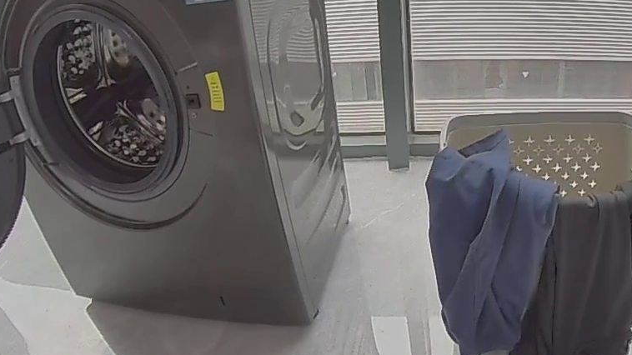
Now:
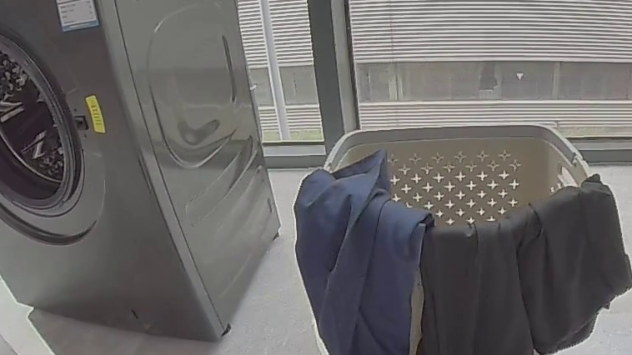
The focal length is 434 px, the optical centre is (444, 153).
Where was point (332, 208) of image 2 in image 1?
[473, 181]
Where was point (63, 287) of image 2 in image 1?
[138, 277]
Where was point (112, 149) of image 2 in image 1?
[226, 128]
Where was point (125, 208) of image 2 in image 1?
[233, 190]
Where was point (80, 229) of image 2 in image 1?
[172, 213]
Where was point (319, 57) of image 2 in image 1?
[385, 49]
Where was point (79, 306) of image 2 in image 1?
[155, 296]
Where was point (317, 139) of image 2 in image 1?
[374, 130]
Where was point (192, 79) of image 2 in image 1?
[296, 62]
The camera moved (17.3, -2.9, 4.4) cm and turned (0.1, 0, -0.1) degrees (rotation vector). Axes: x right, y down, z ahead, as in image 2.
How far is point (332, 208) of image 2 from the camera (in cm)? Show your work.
Same point in image 1: (473, 181)
Lens distortion: small
Without the rotation = (473, 181) rotated by (-0.1, 0, 0.1) degrees = (473, 182)
Parallax in x = 473 − 332 = 141 px
Pixels from centre = 473 − 444 = 29 px
Depth = (focal length × move right − pixels from centre × move ahead) ÷ parallax = (434 × 17.3 − 29 × 4.4) ÷ 141 = (7508.2 − 127.6) ÷ 141 = 7380.6 ÷ 141 = 52.3 cm
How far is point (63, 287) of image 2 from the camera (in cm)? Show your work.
Same point in image 1: (138, 277)
Lens distortion: too large to triangulate
Depth by eye ≈ 68.5 cm
